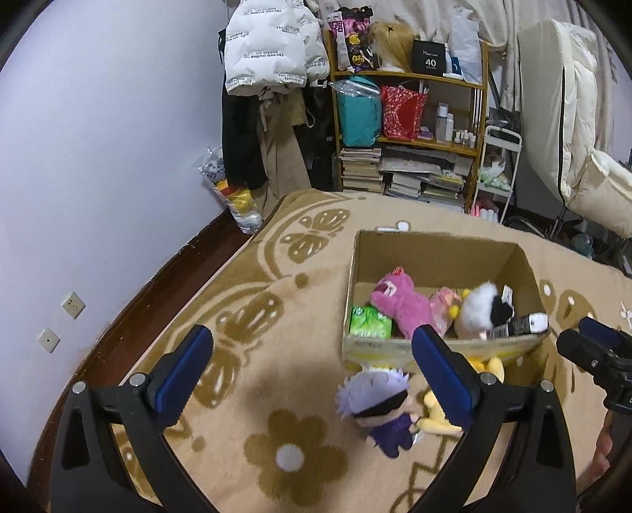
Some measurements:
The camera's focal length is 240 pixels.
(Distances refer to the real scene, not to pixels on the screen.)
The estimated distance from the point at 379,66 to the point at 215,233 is 121.1 cm.
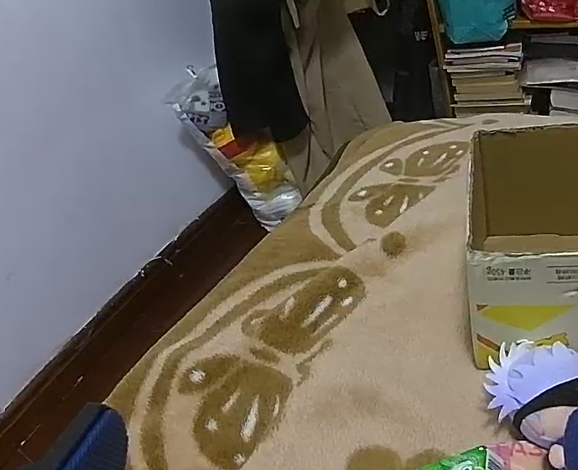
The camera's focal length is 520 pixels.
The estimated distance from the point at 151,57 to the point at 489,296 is 116.4 cm.
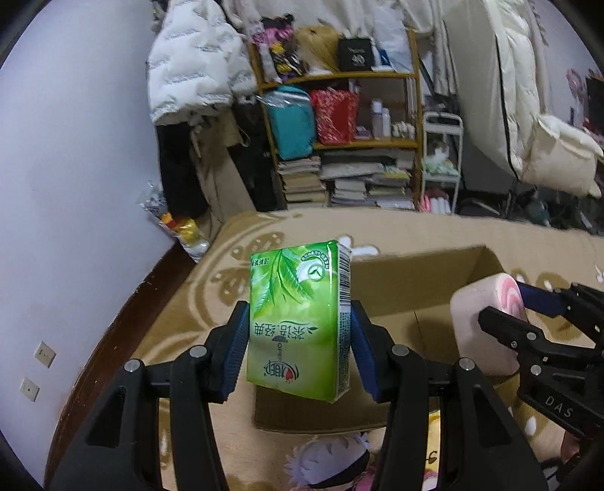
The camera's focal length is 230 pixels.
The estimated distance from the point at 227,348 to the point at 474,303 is 16.5 cm.
